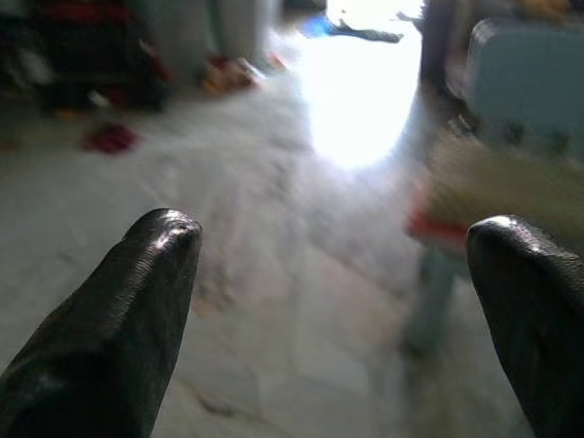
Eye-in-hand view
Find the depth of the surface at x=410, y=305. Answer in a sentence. It's roughly 109.0 centimetres from the lens.
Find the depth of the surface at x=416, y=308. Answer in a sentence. It's roughly 95.1 centimetres from the lens.
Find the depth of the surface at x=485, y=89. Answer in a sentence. It's roughly 88.7 centimetres from the lens.
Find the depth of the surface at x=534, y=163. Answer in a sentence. It's roughly 85.9 centimetres from the lens.
